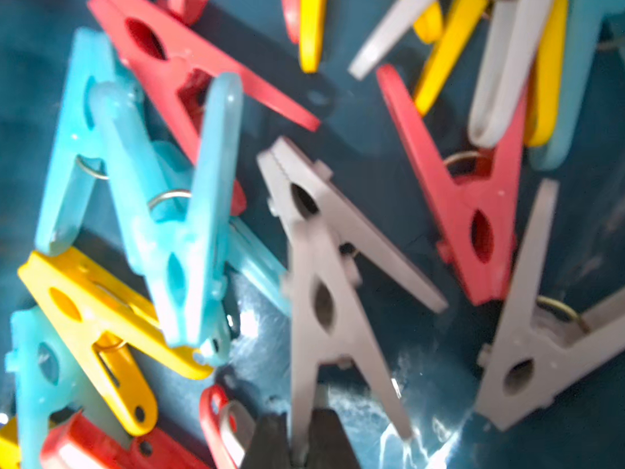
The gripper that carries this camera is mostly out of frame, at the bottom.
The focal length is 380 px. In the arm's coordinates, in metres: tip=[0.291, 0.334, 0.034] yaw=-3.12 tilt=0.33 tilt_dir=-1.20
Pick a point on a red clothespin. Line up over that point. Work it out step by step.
Red clothespin: at (173, 61)
Where the gripper would land: (309, 448)
Gap right in the picture ≈ -0.032 m
Gap up in the picture ≈ 0.086 m
Picture right, in the arm's axes = (cos(yaw), sin(yaw)) = (cos(-3.12), sin(-3.12)) = (-1.000, -0.022)
Picture up, in the arm's axes = (-sin(yaw), cos(yaw)) = (0.022, -1.000)
Move = gap right · picture right + gap up · picture up = -0.032 · (-1.000, -0.022) + 0.086 · (0.022, -1.000) = (0.034, -0.085) m
New position = tip + move = (0.291, 0.334) + (0.034, -0.085) = (0.325, 0.249) m
Distance to move = √(0.034² + (-0.085)²) = 0.092 m
Lined up before moving (within 0.02 m)? 0.092 ≥ 0.02, so no
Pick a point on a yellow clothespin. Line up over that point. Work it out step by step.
Yellow clothespin: at (101, 316)
Where the gripper would land: (309, 448)
Gap right in the picture ≈ -0.055 m
Gap up in the picture ≈ 0.028 m
Picture right, in the arm's axes = (cos(yaw), sin(yaw)) = (cos(-3.12), sin(-3.12)) = (-1.000, -0.022)
Picture up, in the arm's axes = (-sin(yaw), cos(yaw)) = (0.022, -1.000)
Move = gap right · picture right + gap up · picture up = -0.055 · (-1.000, -0.022) + 0.028 · (0.022, -1.000) = (0.056, -0.027) m
New position = tip + move = (0.291, 0.334) + (0.056, -0.027) = (0.347, 0.307) m
Distance to move = √(0.056² + (-0.027)²) = 0.062 m
Lined up before moving (within 0.02 m)? 0.062 ≥ 0.02, so no
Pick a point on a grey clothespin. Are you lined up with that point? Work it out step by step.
Grey clothespin: at (542, 354)
Where the gripper would land: (309, 448)
Gap right in the picture ≈ 0.053 m
Gap up in the picture ≈ 0.026 m
Picture right, in the arm's axes = (cos(yaw), sin(yaw)) = (cos(-3.12), sin(-3.12)) = (-1.000, -0.022)
Picture up, in the arm's axes = (-sin(yaw), cos(yaw)) = (0.022, -1.000)
Move = gap right · picture right + gap up · picture up = 0.053 · (-1.000, -0.022) + 0.026 · (0.022, -1.000) = (-0.052, -0.027) m
New position = tip + move = (0.291, 0.334) + (-0.052, -0.027) = (0.239, 0.307) m
Distance to move = √((-0.052)² + (-0.027)²) = 0.059 m
Lined up (within 0.02 m)? 0.059 ≥ 0.02, so no
